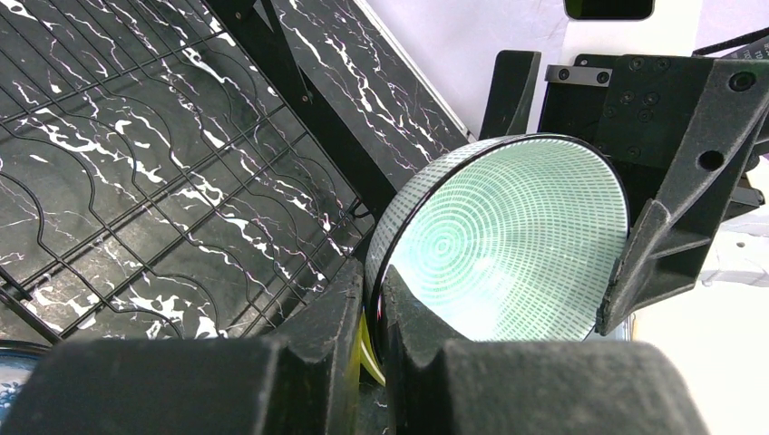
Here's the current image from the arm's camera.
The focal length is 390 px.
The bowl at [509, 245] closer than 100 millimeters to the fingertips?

Yes.

